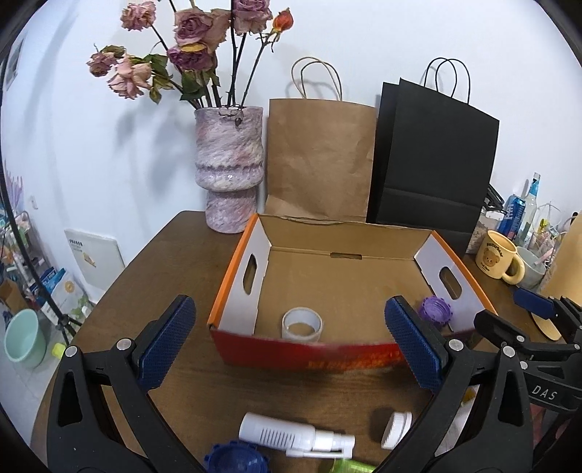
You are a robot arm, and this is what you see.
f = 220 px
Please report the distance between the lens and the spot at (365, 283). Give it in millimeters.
330 mm from the camera.
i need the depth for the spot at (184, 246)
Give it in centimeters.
Estimated at 38 cm.
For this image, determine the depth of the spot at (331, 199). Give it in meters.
The depth is 0.41 m.
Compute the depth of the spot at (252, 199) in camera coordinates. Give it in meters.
Looks like 0.43 m.
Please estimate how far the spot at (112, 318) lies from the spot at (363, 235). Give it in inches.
About 16 in.
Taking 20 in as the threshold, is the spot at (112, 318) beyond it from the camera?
no
